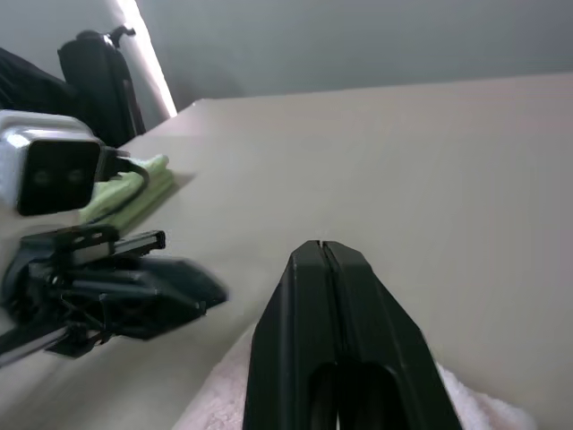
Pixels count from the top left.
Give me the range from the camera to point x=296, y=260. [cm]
About 7.8 centimeters.
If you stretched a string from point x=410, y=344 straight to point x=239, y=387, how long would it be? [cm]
About 16.8 centimeters.
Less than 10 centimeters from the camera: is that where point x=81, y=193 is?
Nope.
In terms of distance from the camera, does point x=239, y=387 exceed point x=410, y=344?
Yep.
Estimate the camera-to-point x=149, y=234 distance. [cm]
About 24.2 centimeters.
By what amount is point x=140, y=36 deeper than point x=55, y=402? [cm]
About 76.6 centimeters.
